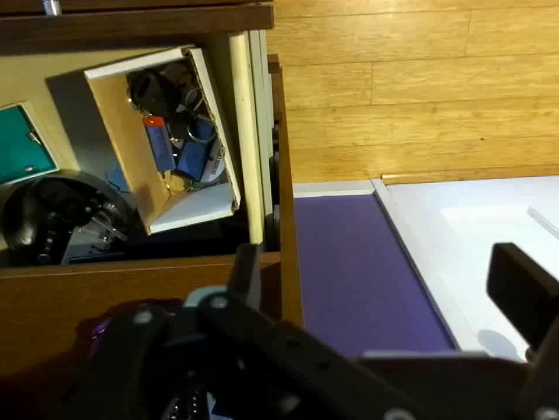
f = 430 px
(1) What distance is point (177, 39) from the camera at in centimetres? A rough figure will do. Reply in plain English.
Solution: Its depth is about 36 centimeters.
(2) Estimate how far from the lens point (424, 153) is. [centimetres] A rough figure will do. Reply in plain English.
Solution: It's about 151 centimeters away.
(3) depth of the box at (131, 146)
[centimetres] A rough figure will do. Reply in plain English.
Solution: It's 39 centimeters away.
